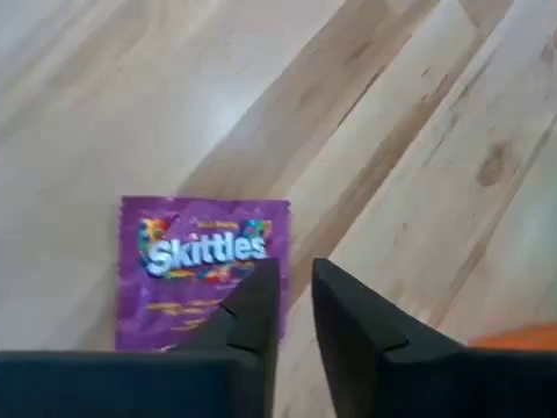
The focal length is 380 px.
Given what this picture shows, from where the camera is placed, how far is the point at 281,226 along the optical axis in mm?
199

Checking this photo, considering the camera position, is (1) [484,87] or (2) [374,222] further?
(1) [484,87]

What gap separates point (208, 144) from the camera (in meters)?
0.182

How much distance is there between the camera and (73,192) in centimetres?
15.8

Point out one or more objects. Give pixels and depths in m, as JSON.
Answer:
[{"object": "purple candy packet", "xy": [196, 267], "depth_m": 0.178}]

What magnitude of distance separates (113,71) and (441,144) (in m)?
0.198

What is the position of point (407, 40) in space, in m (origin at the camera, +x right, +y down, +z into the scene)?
(0.079, -0.103, 0.232)

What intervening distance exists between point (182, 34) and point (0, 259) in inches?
4.97

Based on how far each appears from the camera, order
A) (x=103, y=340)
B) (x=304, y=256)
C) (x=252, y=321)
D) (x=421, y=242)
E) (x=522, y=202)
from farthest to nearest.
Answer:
(x=522, y=202)
(x=421, y=242)
(x=304, y=256)
(x=103, y=340)
(x=252, y=321)

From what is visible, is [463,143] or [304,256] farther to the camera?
[463,143]

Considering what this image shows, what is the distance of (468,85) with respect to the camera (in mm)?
256

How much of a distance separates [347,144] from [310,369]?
12.9 cm

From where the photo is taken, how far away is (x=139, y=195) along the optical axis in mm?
169

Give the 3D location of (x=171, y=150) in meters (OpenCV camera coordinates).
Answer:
(-0.050, -0.027, 0.175)

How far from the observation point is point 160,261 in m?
0.171

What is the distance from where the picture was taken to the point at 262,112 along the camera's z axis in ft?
0.635

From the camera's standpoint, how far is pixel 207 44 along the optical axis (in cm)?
18.0

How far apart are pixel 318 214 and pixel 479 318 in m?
0.153
